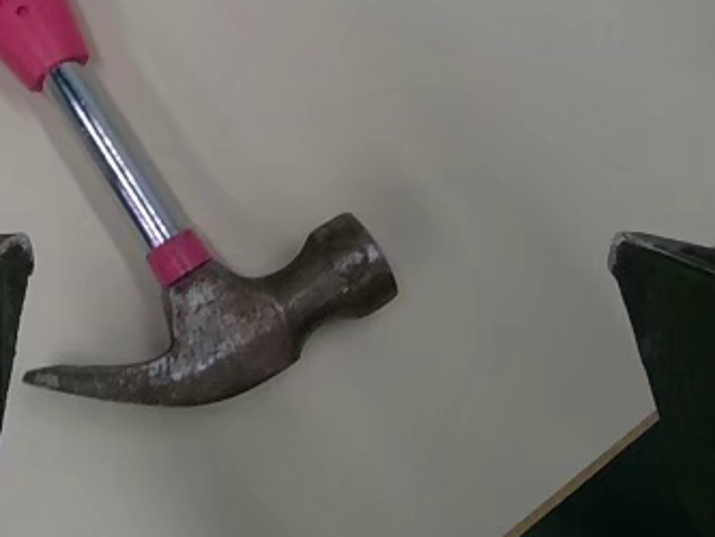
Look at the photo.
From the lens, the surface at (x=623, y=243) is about 107 mm away.
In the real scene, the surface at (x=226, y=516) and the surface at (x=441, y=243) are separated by 66 mm, point to point.
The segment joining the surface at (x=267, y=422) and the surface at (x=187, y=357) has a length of 20 mm.
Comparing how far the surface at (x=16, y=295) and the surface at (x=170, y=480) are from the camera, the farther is the surface at (x=170, y=480).
